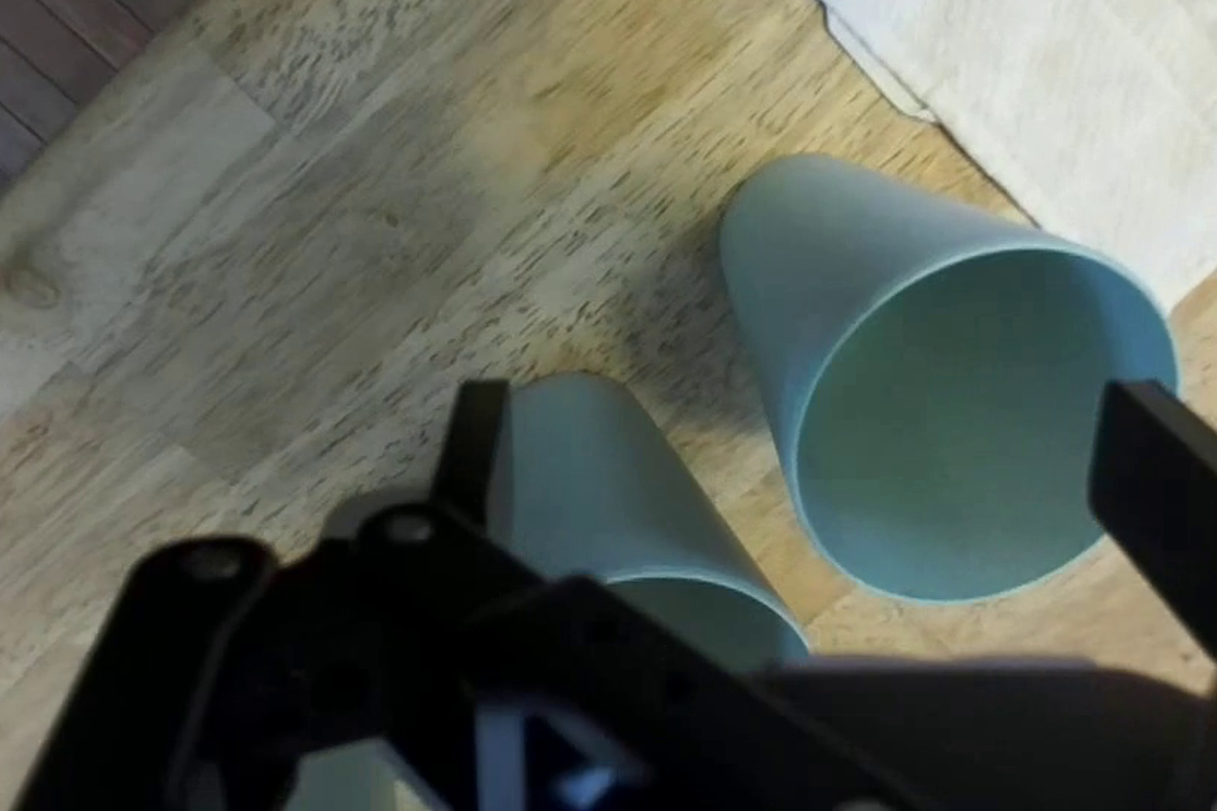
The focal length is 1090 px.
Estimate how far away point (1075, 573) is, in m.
0.424
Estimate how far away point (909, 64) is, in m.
0.331
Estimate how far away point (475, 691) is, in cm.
9.6
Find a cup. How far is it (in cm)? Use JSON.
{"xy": [940, 327], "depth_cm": 30.8}
